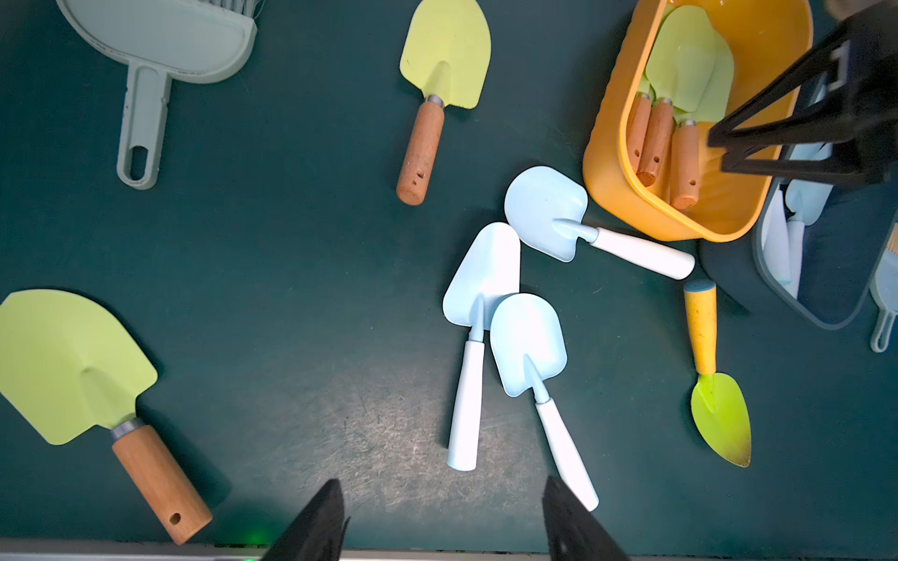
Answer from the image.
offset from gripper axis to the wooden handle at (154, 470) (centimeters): 19.6 left; 10.6 down
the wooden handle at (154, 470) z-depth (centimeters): 21.2
